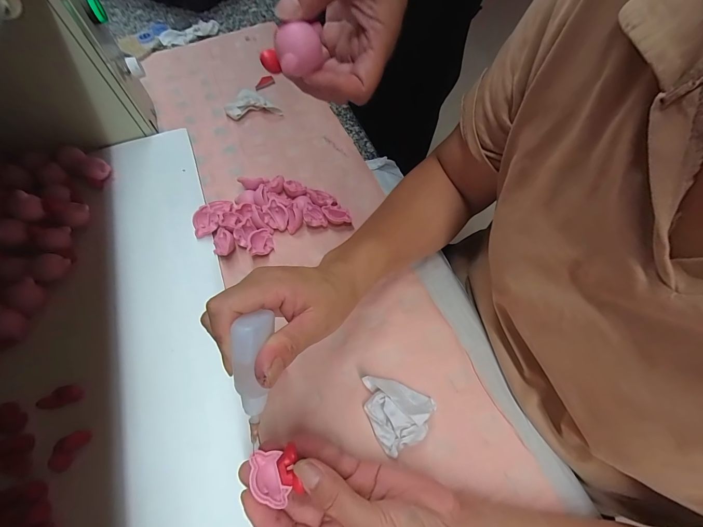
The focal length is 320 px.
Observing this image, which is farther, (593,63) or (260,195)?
(260,195)

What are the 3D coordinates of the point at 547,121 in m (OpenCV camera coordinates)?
(0.129, -0.094, 0.212)

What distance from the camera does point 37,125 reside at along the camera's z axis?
15.96 inches

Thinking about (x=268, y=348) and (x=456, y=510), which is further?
(x=456, y=510)

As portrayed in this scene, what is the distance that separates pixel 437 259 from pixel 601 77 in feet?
0.711

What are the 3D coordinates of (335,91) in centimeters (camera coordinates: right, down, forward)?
(-1.1, -11.8, 22.0)

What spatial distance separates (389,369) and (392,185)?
23.7 centimetres

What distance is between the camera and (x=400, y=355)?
31.7cm

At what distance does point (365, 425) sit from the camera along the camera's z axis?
0.959 feet

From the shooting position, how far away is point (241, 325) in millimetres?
185

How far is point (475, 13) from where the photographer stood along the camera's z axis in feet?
1.554

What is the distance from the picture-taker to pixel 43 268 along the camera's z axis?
0.350 meters

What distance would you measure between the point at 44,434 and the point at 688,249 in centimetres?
48.4

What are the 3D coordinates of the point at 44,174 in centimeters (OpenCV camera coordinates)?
(-38.8, -11.3, 40.8)

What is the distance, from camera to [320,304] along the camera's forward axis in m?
0.226

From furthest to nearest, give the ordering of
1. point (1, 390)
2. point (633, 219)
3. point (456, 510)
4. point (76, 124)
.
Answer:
point (76, 124) > point (1, 390) > point (456, 510) > point (633, 219)

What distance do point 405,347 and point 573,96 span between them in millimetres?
237

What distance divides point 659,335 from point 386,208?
234 mm

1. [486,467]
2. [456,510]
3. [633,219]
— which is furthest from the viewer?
[486,467]

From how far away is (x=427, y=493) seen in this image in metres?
0.225

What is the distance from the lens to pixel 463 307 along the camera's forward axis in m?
0.340

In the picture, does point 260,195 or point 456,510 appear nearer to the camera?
point 456,510

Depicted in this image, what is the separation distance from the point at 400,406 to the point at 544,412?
4.93 inches
